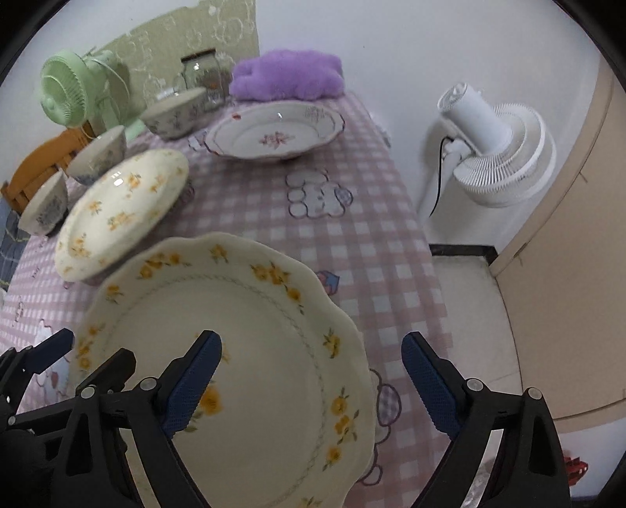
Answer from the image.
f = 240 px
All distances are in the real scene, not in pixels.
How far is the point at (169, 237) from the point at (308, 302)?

16.0cm

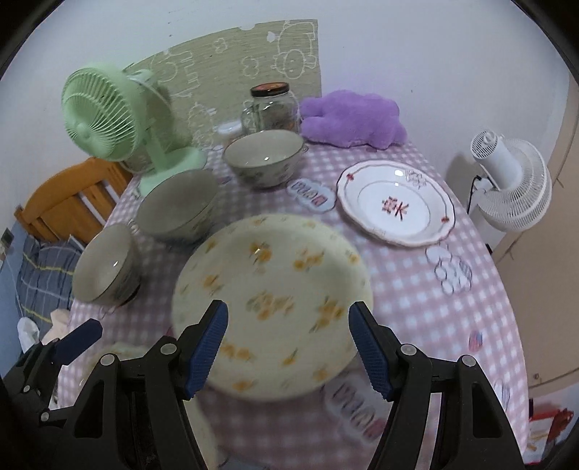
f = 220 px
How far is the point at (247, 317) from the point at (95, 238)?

26.0cm

